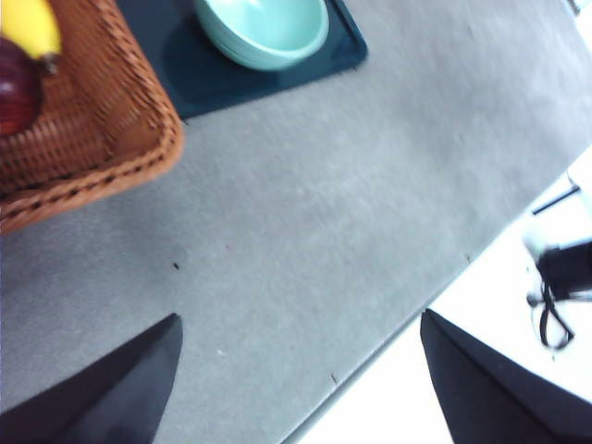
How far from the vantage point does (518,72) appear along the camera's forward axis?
651mm

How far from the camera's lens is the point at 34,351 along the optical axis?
10.14 inches

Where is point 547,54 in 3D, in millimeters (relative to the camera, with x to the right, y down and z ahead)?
(417, -288, 720)

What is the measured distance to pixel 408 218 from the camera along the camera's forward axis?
17.51 inches

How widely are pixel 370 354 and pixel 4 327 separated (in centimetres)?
27.4

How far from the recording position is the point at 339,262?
1.268 feet

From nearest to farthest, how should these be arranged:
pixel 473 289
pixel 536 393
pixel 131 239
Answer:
pixel 536 393 → pixel 131 239 → pixel 473 289

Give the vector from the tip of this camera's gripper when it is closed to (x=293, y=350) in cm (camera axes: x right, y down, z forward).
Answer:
(-0.8, 7.3, 21.6)

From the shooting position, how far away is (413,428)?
14.66 inches

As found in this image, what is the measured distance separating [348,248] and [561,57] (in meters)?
0.624

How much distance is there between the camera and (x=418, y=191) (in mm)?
466

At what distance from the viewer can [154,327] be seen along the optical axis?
110 mm

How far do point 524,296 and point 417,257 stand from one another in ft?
0.541

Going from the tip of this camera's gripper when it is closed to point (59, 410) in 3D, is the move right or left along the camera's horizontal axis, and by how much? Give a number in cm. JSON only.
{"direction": "left", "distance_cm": 4.4}

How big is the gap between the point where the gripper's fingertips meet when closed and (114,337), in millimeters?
207

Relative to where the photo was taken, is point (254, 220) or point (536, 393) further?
point (254, 220)

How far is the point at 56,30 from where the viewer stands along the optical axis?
0.278 meters

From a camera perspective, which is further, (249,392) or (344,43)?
(344,43)

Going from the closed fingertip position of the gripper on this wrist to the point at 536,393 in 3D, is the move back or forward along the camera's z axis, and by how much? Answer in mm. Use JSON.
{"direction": "back", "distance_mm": 46}

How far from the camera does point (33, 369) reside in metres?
0.255

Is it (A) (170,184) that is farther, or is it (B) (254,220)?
(B) (254,220)

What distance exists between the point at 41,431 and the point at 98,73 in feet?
0.914

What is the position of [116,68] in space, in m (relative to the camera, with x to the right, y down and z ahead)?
(-0.125, -0.103, 0.283)

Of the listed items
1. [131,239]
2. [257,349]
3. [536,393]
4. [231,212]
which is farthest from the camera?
[231,212]

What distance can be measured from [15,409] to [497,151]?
59.1 centimetres

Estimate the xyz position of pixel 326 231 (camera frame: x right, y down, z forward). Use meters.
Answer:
(0.021, 0.008, 0.389)

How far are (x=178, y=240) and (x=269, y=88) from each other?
0.175 meters
